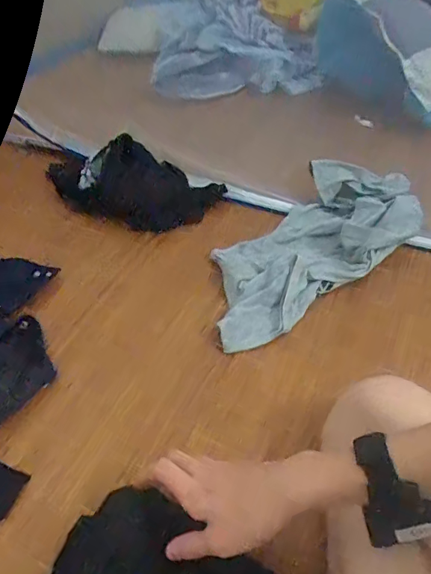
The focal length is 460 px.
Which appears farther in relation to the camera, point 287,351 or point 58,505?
point 287,351

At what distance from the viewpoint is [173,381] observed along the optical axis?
23.06 inches

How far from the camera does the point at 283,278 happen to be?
2.201 ft

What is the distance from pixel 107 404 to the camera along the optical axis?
0.565 m

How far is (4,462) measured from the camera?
51.4 centimetres

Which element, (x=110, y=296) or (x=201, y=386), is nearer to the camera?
(x=201, y=386)

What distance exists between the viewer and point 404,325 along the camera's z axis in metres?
0.673

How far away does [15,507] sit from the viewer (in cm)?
49.1

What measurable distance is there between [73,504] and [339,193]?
0.596 meters

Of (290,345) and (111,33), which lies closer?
(290,345)

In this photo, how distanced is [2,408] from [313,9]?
1111 mm

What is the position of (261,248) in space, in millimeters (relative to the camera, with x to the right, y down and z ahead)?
(72, -61, 721)

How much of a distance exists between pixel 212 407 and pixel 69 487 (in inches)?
7.23

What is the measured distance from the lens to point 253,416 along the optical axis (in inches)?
22.32

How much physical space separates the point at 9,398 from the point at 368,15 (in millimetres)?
967

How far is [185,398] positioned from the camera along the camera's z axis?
0.574 metres

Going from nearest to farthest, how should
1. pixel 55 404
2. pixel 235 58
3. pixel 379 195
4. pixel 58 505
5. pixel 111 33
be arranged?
pixel 58 505, pixel 55 404, pixel 379 195, pixel 235 58, pixel 111 33

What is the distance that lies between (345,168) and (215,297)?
11.89 inches

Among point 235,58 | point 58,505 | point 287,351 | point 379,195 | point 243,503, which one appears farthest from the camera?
point 235,58

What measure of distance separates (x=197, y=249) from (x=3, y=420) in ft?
1.248

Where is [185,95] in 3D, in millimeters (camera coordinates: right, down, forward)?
(-78, -503, 1204)

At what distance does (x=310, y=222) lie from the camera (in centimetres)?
75.7

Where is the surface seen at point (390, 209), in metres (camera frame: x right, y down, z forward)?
(0.275, -0.122, 0.720)
